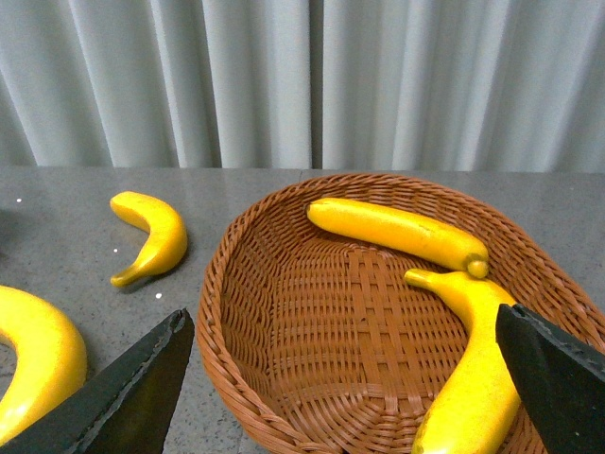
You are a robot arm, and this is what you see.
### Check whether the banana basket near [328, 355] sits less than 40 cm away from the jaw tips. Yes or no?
Yes

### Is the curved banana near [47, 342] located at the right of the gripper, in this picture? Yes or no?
No

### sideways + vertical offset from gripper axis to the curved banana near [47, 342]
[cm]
18.5 left; 12.6 down

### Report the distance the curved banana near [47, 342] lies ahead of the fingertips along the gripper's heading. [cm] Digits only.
10.8

